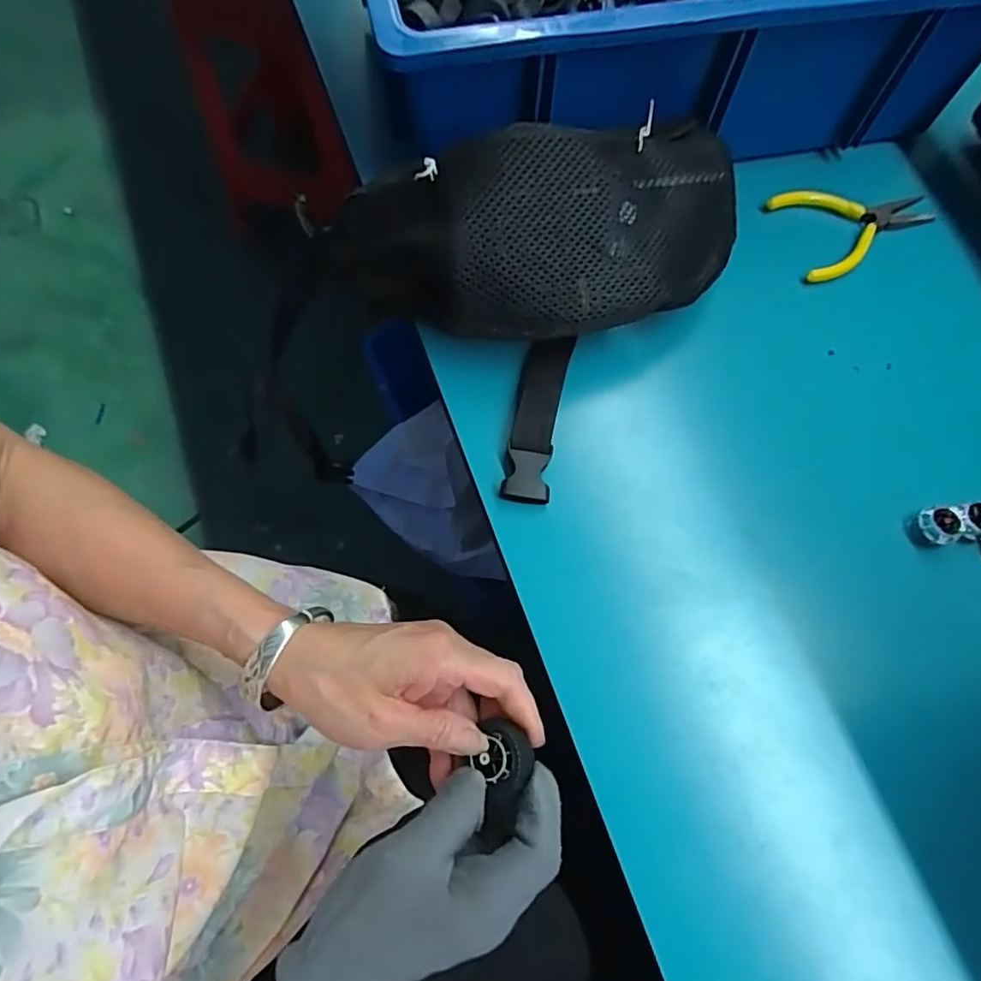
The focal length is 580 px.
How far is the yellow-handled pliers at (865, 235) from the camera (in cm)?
43.8
